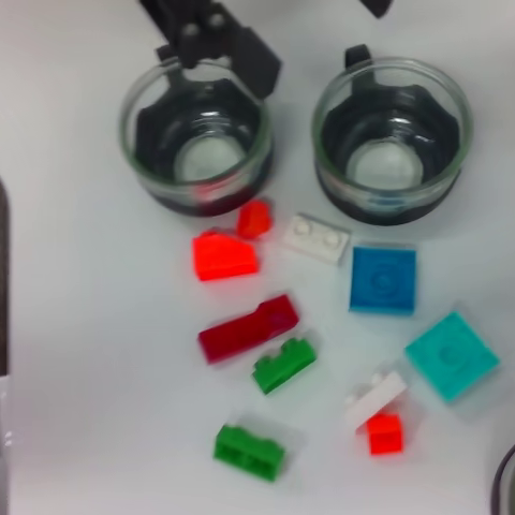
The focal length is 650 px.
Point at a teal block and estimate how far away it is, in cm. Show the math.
Position in the image: (452, 355)
Opposite edges: (430, 329), (473, 384)
Size in pixels = sqrt((473 - 430)^2 + (384 - 329)^2) = 70 px
True size ≈ 3.2 cm
Depth = focal length * true size / size in pixels = 650 * 3.2 / 70 = 29.7 cm
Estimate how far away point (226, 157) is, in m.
0.363
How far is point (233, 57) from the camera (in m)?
0.293
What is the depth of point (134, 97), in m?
0.335
